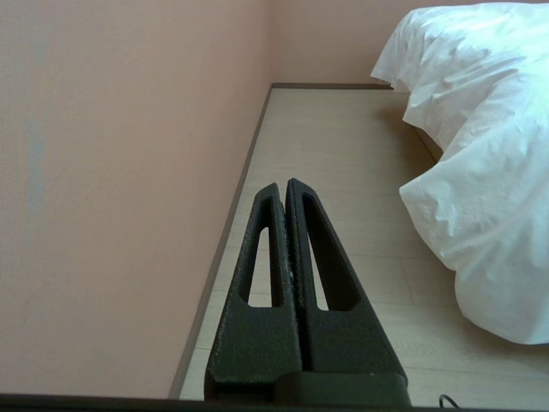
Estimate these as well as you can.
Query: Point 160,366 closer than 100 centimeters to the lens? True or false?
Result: true
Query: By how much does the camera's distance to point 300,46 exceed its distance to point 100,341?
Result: The gap is 238.1 centimeters.
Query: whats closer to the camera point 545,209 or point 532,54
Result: Point 545,209 is closer.
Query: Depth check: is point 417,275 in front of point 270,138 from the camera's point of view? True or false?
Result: true
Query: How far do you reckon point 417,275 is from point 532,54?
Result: I get 61.6 centimeters.
